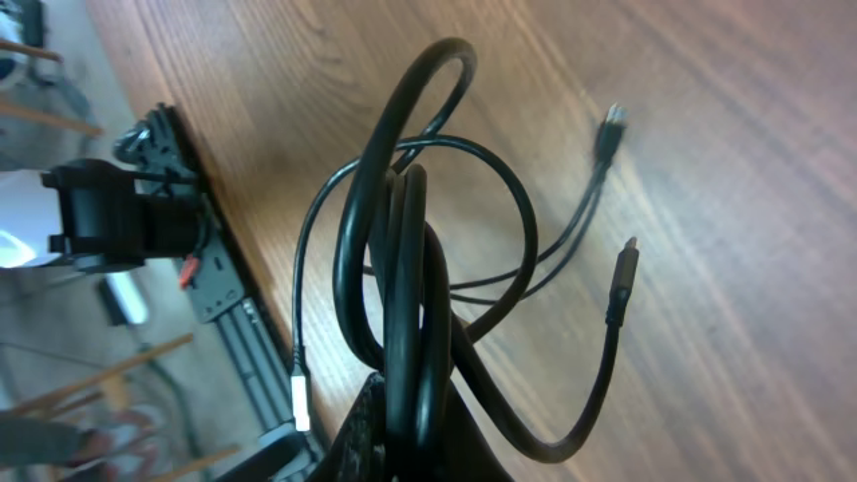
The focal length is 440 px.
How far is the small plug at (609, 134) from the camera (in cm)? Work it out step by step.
Real size ≈ 4.8 cm
Edges: (598, 162), (620, 107)
Size in the image = √((620 - 598)² + (162 - 107)²) = 59 px
Depth = focal length × real size / size in the image = 440 × 4.8 / 59 = 35.8 cm
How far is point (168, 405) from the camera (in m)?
1.639
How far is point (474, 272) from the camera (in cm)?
38.3
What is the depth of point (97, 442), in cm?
122.6
